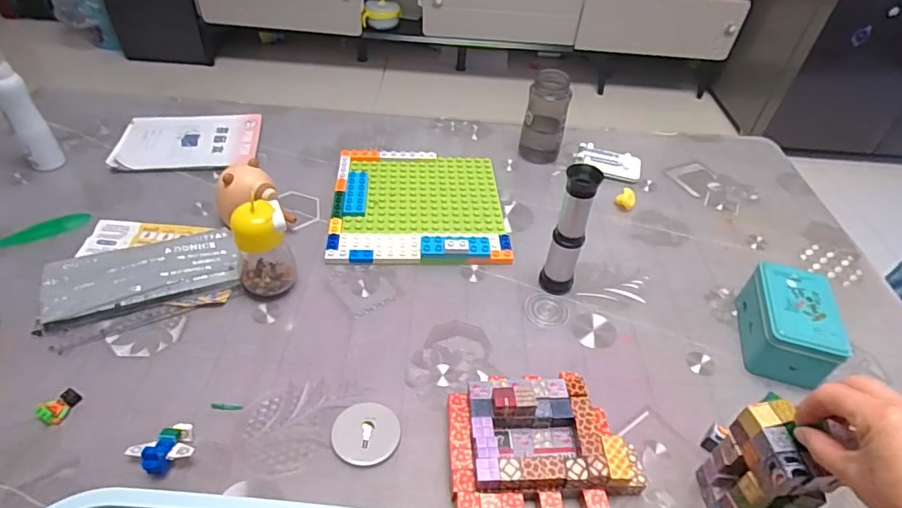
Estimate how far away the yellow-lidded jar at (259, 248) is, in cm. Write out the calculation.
Opposite edges: (253, 200), (273, 297)
Real span: about 11.9 cm
Span in the image = sqrt((273 - 253)^2 + (297 - 200)^2) = 99 px
Focal length: about 500 px
Distance from the camera = focal length * real span / span in the image = 500 * 11.9 / 99 = 60.1 cm
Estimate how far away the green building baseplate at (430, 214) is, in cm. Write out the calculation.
Opposite edges: (327, 222), (510, 225)
Real span: about 27.8 cm
Span in the image = sqrt((510 - 327)^2 + (225 - 222)^2) = 183 px
Distance from the camera = focal length * real span / span in the image = 500 * 27.8 / 183 = 76.0 cm
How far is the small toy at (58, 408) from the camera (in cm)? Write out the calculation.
Opposite edges: (41, 421), (74, 389)
Real span: about 4.6 cm
Span in the image = sqrt((74 - 41)^2 + (421 - 389)^2) = 46 px
Distance from the camera = focal length * real span / span in the image = 500 * 4.6 / 46 = 50.0 cm
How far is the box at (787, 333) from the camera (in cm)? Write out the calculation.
Opposite edges: (793, 267), (794, 386)
Real span: about 14.0 cm
Span in the image = sqrt((794 - 793)^2 + (386 - 267)^2) = 119 px
Distance from the camera = focal length * real span / span in the image = 500 * 14.0 / 119 = 58.8 cm
